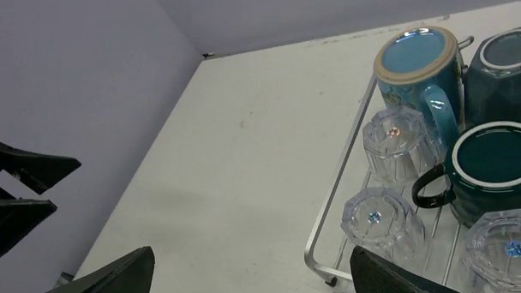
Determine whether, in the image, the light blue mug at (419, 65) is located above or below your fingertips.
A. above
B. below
A

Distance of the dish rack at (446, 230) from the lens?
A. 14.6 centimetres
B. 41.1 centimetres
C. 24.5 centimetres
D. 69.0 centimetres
B

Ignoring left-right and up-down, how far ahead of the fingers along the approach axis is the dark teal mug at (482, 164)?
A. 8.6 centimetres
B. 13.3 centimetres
B

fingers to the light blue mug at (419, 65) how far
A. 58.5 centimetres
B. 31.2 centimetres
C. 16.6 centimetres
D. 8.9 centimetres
B

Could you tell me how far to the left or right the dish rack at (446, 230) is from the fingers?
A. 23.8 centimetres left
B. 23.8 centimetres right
B

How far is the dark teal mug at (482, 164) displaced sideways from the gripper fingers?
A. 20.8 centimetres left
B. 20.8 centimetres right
B

